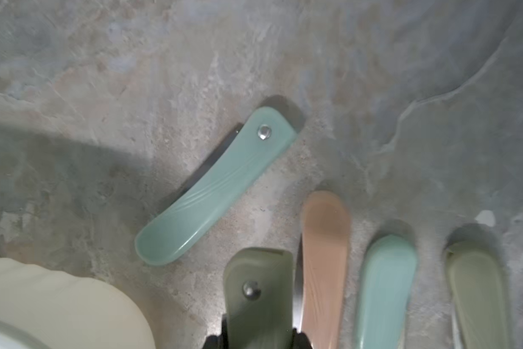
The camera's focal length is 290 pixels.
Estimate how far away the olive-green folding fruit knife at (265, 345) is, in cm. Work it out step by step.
Actual size ≈ 2.0 cm
Edge pixels: (227, 345), (292, 345)
Apparent size = 292 - 227 = 65 px
Depth = focal length · actual size / apparent size = 290 · 2.0 / 65 = 8.9 cm
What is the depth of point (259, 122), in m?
0.13
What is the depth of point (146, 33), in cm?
14.1
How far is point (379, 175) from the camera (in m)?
0.14
